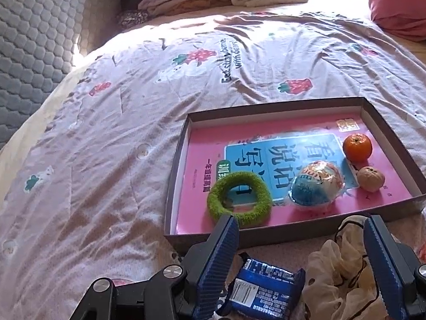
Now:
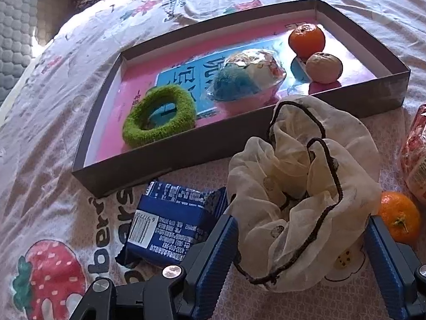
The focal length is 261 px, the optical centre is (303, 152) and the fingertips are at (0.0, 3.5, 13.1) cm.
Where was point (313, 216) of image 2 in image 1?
[359, 298]
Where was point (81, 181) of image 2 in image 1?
[169, 240]
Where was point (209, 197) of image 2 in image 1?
[296, 277]
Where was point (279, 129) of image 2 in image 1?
[346, 240]
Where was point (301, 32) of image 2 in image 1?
[355, 142]
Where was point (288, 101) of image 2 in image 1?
[355, 222]
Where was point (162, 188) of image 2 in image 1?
[259, 266]
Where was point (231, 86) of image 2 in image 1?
[310, 195]
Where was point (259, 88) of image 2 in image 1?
[329, 199]
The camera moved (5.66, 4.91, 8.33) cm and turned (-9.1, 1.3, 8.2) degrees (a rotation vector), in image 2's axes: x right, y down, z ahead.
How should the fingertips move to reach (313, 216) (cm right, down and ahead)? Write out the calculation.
In image 1: (359, 298)
Lens distortion: too large to triangulate
Estimated depth ~ 11.2 cm
Right of the camera = (x - centre x) * depth / focal length = (313 - 303) * 11.2 / 261 = 0.4 cm
Down from the camera = (y - centre y) * depth / focal length = (216 - 152) * 11.2 / 261 = 2.7 cm
Offset = (right, down, depth) - fingertips = (0.4, 2.7, 11.2) - (0.0, 3.5, 13.1) = (0.4, -0.8, -1.9) cm
Between the fingers? maybe
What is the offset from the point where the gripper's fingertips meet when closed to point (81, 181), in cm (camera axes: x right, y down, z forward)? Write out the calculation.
In image 1: (169, 240)
Lens distortion: too large to triangulate
Estimated depth ~ 15.8 cm
Right of the camera ~ -18.5 cm
Down from the camera ~ 2.4 cm
Offset = (right, down, depth) - fingertips = (-18.5, 2.4, 15.8) - (0.0, 3.5, 13.1) = (-18.5, -1.1, 2.7) cm
Between the fingers? no
